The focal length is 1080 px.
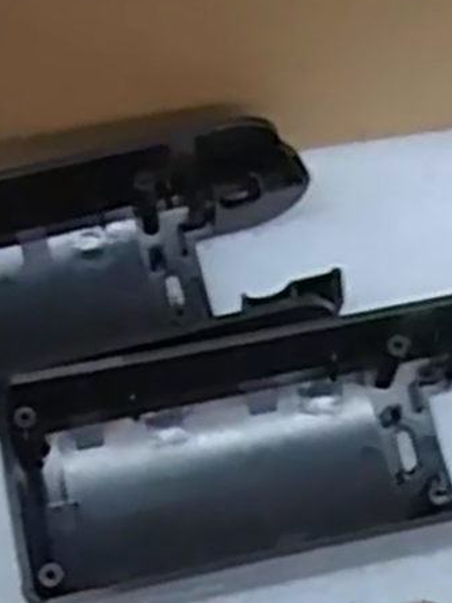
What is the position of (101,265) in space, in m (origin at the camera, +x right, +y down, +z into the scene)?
(-0.027, -0.007, 0.234)

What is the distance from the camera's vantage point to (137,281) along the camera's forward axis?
233mm

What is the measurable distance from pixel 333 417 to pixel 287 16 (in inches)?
3.04

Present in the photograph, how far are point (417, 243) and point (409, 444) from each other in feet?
0.151

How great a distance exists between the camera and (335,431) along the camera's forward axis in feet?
0.719

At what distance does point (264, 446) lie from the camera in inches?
8.49

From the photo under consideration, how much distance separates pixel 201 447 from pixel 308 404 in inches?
0.97

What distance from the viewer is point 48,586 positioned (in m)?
0.185

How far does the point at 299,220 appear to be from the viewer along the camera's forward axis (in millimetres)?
242

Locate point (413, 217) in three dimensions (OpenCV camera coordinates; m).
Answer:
(0.041, -0.018, 0.243)

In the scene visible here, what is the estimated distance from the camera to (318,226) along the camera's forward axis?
0.791ft

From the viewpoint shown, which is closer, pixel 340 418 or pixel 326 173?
pixel 340 418

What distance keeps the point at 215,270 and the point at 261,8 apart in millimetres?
59

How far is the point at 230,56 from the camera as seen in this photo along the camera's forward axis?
0.207 meters

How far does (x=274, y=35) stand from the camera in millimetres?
205

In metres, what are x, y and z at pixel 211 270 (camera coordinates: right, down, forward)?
(-0.003, -0.006, 0.235)

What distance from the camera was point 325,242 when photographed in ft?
0.785

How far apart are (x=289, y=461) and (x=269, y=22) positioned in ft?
0.273

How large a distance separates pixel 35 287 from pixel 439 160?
0.310 ft
